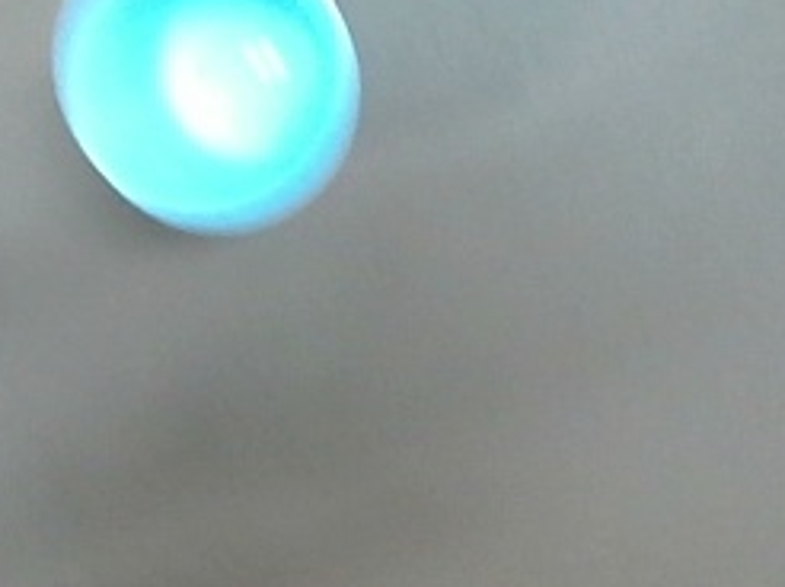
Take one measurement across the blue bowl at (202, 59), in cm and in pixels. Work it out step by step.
Actual size ≈ 7.9 cm
Opposite edges: (78, 136), (335, 7)
Apparent size = sqrt((335 - 78)^2 + (136 - 7)^2) = 288 px
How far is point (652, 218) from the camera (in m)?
0.399
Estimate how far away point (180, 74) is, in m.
0.396
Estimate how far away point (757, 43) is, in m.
0.382
